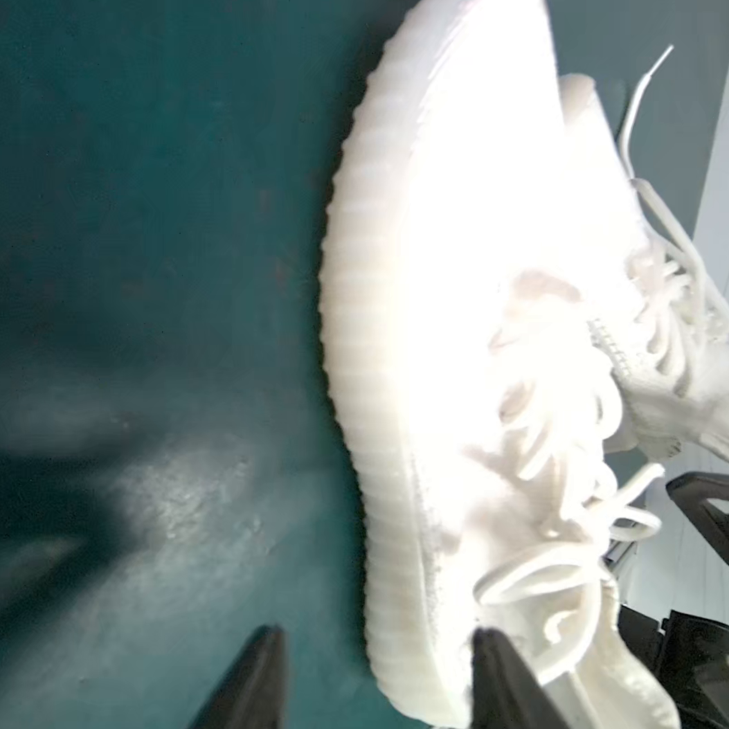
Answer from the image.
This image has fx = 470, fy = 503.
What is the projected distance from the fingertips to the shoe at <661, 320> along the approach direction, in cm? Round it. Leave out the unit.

14

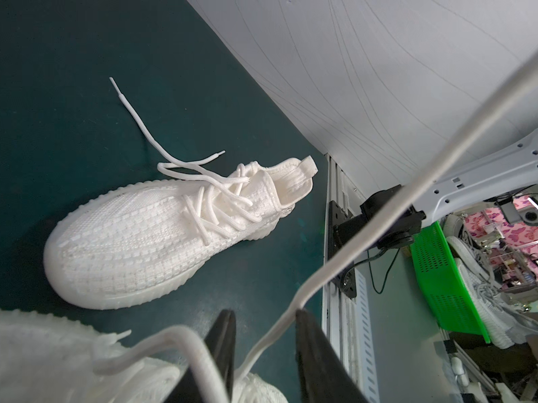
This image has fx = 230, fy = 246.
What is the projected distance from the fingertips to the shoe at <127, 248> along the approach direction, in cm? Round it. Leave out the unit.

7

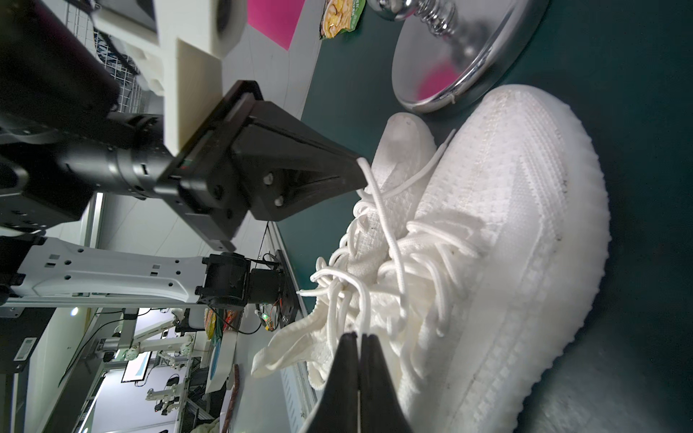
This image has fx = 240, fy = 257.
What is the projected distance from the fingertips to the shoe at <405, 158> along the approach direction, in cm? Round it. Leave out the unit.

14

